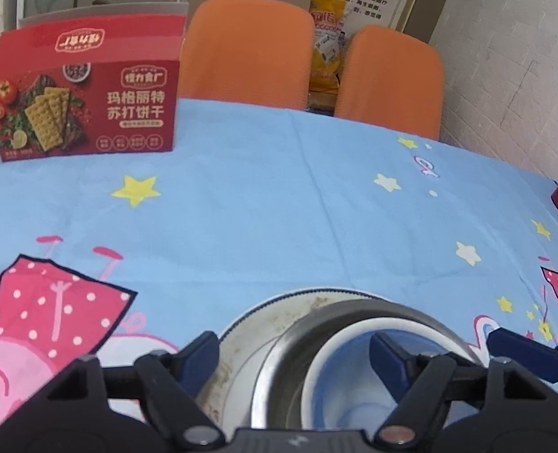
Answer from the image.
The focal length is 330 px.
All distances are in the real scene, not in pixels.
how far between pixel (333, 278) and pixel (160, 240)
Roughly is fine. approximately 15cm
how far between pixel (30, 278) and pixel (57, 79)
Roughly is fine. approximately 20cm
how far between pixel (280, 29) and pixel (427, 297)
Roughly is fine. approximately 80cm
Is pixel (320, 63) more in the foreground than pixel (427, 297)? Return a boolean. false
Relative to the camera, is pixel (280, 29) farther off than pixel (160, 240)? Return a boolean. true
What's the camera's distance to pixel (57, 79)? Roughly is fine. approximately 26cm
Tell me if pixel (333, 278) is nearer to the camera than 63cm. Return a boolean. true
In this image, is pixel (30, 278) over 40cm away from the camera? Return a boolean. false
